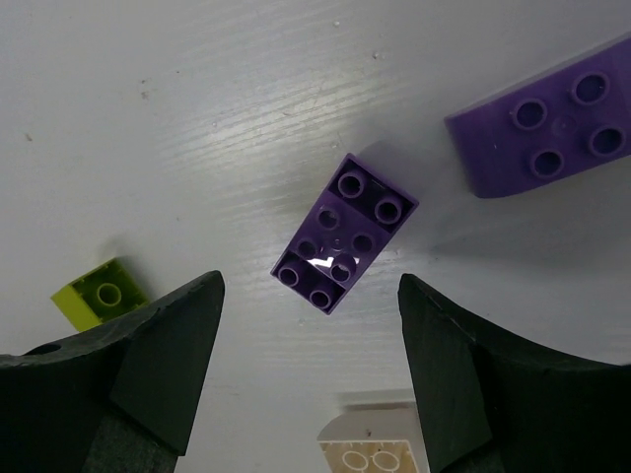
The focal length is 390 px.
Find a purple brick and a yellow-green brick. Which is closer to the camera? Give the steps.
Purple brick: at (343, 234), depth ≈ 14.7 cm
Yellow-green brick: at (98, 294), depth ≈ 19.9 cm
Depths: 14.7 < 19.9
Closer: purple brick
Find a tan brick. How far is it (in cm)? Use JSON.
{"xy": [380, 453], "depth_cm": 18.4}
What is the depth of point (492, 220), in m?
0.15
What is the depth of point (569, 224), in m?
0.14
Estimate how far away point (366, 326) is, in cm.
18.3
